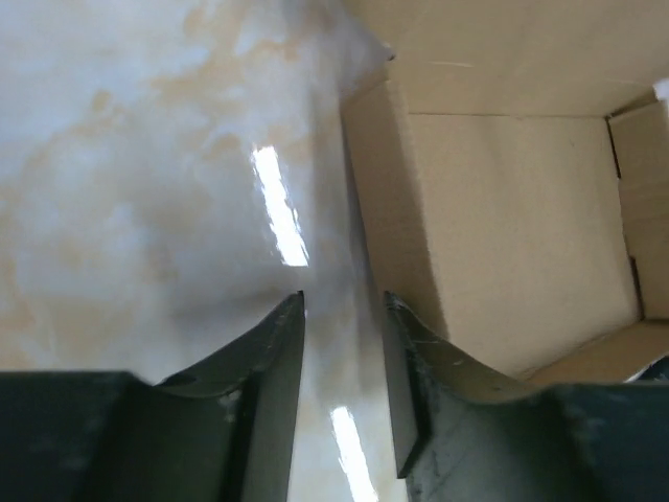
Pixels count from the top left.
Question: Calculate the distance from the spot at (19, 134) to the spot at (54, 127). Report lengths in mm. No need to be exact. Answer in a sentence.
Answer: The segment joining the spot at (19, 134) and the spot at (54, 127) has a length of 8 mm.

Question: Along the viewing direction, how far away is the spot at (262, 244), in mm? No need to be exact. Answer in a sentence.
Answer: In this image, the depth of the spot at (262, 244) is roughly 148 mm.

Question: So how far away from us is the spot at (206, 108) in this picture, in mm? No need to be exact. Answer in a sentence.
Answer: The spot at (206, 108) lies at roughly 132 mm from the camera.

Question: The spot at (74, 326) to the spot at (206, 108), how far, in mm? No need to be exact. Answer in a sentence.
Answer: From the spot at (74, 326) to the spot at (206, 108) it is 78 mm.

